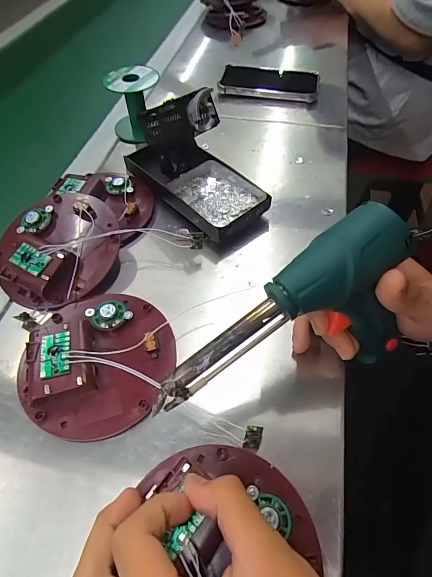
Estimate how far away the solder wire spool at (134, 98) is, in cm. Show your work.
Edge pixels: (131, 65), (131, 144)
Physical span ~ 10.5 cm
Span in pixels = 144 - 65 = 79 px
Focal length ~ 360 px
Distance = focal length * physical span / span in pixels = 360 * 10.5 / 79 = 47.8 cm
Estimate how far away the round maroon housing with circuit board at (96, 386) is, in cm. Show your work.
Edge pixels: (18, 367), (175, 367)
Physical span ~ 12.3 cm
Span in pixels = 175 - 18 = 157 px
Distance = focal length * physical span / span in pixels = 360 * 12.3 / 157 = 28.2 cm
